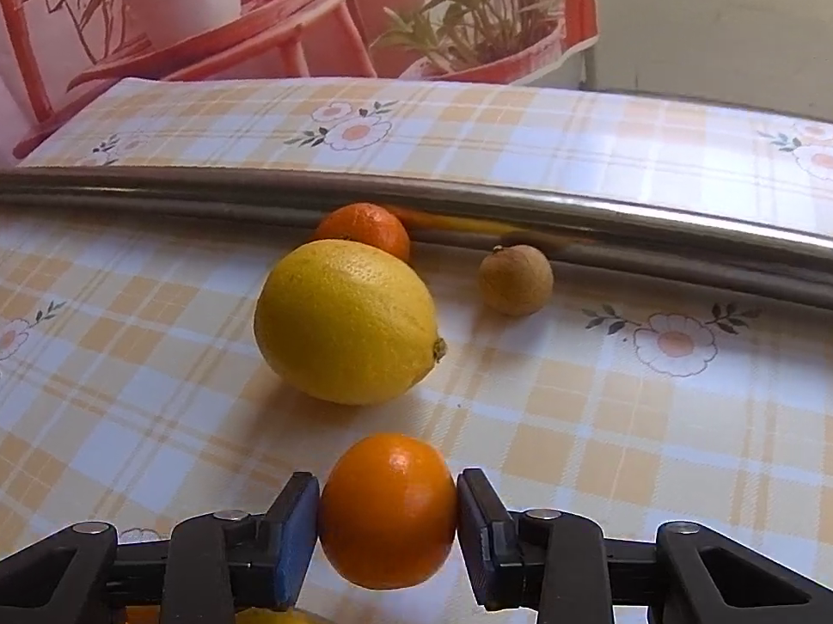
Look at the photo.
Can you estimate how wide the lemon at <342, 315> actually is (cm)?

6.2

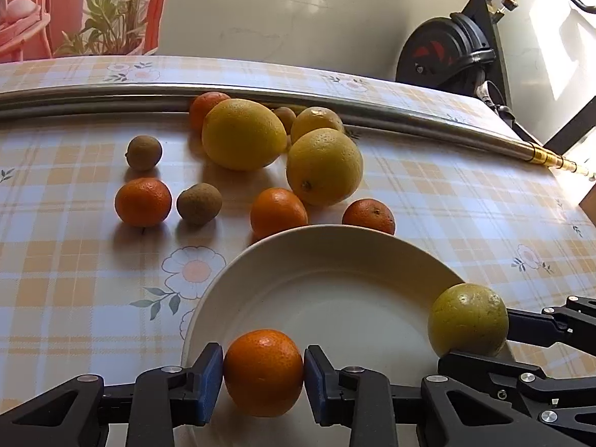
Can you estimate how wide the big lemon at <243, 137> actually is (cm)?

6.2

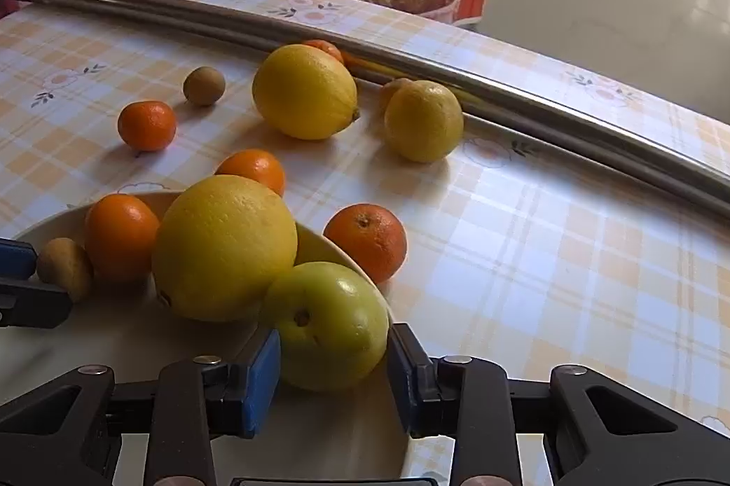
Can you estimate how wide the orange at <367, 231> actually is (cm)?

3.5

